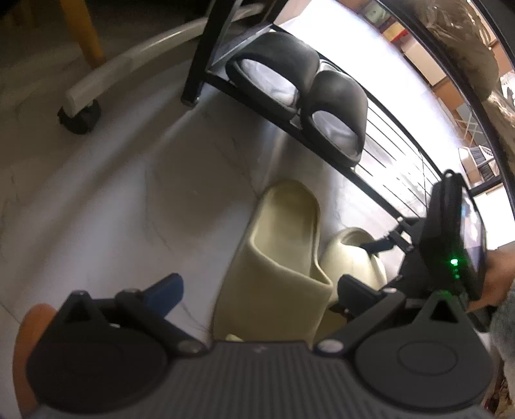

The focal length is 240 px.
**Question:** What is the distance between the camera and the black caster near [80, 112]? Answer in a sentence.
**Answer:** That's 17.7 centimeters.

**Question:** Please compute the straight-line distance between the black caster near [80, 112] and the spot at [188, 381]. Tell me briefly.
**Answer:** Roughly 26.4 centimeters.

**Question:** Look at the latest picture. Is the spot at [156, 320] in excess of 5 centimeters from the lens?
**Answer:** Yes.

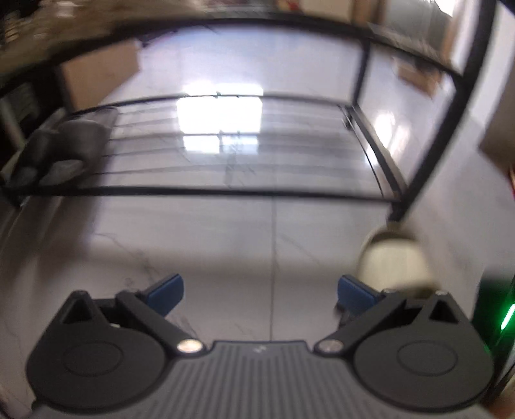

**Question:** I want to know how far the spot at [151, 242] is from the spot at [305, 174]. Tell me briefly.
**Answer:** Around 27.3 centimeters, point to point.

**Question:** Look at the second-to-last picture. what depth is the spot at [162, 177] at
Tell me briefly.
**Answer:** About 23.9 centimeters.

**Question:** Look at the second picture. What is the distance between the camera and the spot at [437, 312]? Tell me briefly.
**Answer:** 7.6 centimeters, roughly.

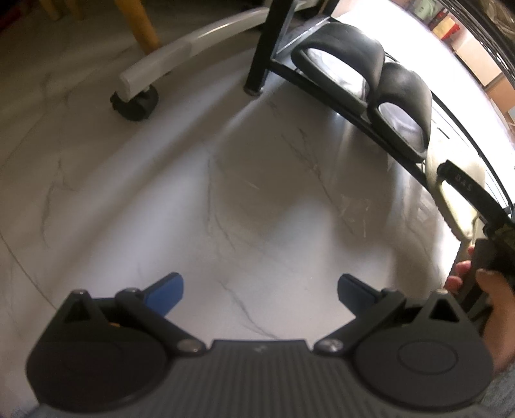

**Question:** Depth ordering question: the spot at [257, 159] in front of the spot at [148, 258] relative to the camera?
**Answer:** No.

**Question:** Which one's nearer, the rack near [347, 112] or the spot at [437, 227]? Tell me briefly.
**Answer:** the rack near [347, 112]

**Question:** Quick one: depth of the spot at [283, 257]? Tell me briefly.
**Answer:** Looks like 22.7 centimeters.

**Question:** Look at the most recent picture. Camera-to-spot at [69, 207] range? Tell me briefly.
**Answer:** Looks like 18.0 centimeters.

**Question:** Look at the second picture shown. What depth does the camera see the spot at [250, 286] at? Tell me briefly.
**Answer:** 28.2 centimeters from the camera.

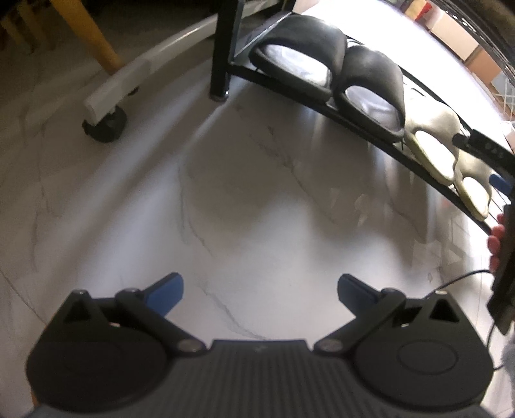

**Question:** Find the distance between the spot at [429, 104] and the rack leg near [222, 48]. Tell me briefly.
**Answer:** approx 29.7 centimeters

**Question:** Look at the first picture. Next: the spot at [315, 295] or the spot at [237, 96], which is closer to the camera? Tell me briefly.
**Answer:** Going with the spot at [315, 295].

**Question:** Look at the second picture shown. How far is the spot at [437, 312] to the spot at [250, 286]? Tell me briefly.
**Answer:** Best guess: 22.7 centimeters.

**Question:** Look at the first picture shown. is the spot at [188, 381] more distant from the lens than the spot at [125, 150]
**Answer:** No.

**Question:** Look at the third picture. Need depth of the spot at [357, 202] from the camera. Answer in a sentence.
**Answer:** It's 27.2 centimeters away.

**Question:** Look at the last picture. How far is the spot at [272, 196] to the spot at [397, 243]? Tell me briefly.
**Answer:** Estimated: 17.3 centimeters.

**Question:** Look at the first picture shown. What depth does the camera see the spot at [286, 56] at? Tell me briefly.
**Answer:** Depth: 24.5 centimeters.

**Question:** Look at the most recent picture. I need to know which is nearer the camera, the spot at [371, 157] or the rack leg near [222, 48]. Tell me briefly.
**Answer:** Should be the rack leg near [222, 48].

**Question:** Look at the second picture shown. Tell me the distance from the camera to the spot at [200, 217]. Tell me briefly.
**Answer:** Somewhere near 33.9 centimeters.

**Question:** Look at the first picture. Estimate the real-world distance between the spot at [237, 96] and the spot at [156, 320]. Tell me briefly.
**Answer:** Estimated: 26.1 centimeters.

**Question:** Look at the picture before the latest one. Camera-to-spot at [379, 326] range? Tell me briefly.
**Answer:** Close to 6.9 centimeters.

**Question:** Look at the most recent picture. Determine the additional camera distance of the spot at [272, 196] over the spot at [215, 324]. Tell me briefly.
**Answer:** by 5.3 centimeters

